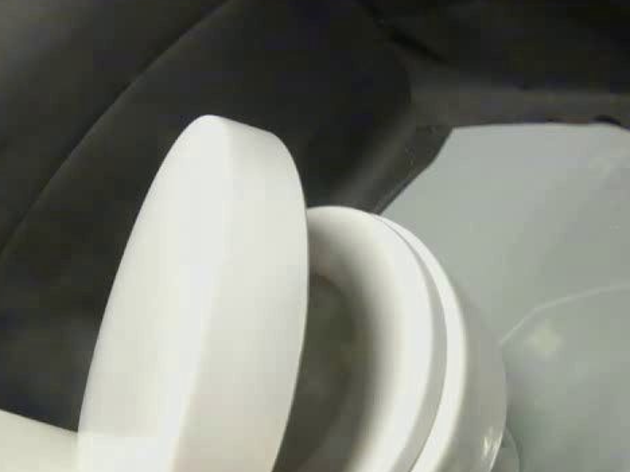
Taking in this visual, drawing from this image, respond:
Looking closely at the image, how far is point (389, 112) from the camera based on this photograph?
2.947 ft

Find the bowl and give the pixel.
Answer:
(473, 400)

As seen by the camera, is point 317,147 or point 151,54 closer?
point 151,54

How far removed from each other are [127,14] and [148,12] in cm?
3.7

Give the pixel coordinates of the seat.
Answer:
[384,359]

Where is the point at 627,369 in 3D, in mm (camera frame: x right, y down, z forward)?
(337, 129, 360)

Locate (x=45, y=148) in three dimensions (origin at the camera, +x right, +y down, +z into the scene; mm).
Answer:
(-451, -203, 657)

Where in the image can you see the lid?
(203, 332)

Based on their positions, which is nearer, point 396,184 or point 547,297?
point 547,297

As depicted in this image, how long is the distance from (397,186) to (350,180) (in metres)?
0.103

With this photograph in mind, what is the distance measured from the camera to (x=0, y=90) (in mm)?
585

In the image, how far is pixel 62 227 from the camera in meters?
0.715

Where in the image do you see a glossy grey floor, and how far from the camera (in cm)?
[621,279], 43.5 cm

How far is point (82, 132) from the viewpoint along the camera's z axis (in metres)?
0.677

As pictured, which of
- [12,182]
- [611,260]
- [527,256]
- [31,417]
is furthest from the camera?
[31,417]

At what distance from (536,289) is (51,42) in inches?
33.76

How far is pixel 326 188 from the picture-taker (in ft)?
2.984

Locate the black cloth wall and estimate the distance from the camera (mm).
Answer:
(28, 145), 642 mm

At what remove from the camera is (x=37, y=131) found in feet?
2.102

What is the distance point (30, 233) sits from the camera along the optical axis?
0.691 meters

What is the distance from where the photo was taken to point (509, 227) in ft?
2.056

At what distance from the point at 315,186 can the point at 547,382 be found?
24.20 inches
